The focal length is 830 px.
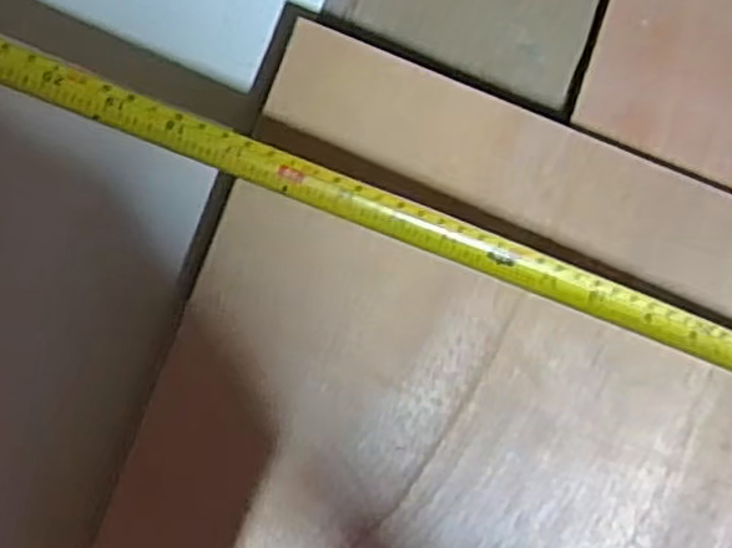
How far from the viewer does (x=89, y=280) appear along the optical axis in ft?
1.159

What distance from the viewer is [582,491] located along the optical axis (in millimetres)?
428

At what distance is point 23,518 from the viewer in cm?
36.6

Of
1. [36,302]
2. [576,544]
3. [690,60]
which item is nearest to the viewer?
[36,302]

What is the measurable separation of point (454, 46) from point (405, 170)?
0.060 meters

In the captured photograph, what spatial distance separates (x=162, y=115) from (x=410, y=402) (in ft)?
0.574

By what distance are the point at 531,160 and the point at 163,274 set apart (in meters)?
0.168

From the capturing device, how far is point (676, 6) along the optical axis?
38.5 centimetres

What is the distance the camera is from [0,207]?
0.345 meters

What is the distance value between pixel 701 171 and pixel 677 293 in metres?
0.058

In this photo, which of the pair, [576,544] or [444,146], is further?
[576,544]

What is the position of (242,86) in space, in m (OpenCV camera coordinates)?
(-0.053, -0.080, 0.345)

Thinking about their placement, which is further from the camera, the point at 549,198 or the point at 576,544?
the point at 576,544

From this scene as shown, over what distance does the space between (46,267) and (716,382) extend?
31.5cm

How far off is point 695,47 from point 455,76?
10.6 cm

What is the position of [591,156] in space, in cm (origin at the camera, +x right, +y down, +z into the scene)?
(9.7, -5.4, 38.8)

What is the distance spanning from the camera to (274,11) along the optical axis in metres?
0.340

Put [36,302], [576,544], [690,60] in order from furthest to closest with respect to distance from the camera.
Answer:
1. [576,544]
2. [690,60]
3. [36,302]

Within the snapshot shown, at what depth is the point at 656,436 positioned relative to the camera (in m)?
0.432

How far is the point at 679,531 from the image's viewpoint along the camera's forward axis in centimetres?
44.9

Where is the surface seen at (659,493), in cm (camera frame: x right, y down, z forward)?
(13.6, 10.4, 44.2)

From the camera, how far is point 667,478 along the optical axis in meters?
0.440
